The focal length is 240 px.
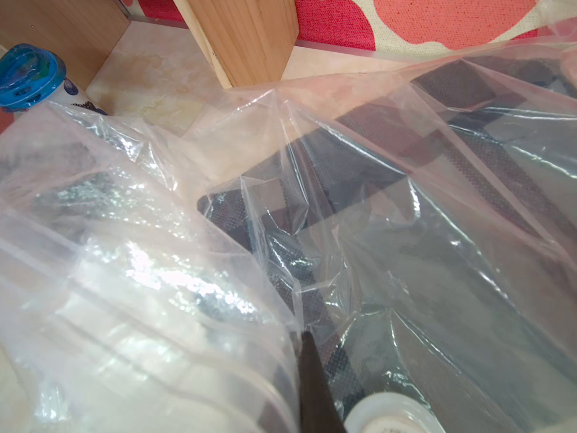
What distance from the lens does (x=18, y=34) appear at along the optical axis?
37.1 centimetres

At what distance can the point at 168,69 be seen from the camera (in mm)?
438

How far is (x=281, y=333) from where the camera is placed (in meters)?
0.08

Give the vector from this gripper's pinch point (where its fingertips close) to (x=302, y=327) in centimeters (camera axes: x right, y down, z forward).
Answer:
(0.6, 1.2, 4.9)

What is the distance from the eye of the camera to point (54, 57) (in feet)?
1.09

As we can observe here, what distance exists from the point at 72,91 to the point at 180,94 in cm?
14.3

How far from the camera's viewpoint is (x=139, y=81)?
1.454 feet

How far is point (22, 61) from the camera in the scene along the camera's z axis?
0.33 metres

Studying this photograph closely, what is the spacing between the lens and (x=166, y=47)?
45.9 centimetres

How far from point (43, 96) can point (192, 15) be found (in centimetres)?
27.2

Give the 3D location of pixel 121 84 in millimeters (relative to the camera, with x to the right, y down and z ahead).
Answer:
(-308, -228, 451)

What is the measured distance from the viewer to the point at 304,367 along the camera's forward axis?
0.250 feet

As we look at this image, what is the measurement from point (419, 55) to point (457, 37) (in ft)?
0.16

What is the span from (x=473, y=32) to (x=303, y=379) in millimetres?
424

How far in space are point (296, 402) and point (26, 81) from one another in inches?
18.64

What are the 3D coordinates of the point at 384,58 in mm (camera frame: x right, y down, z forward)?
(144, -219, 354)

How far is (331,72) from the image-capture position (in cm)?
35.8

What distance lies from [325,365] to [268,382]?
8.7cm

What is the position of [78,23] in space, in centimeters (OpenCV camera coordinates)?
(-37.2, -31.9, 43.2)
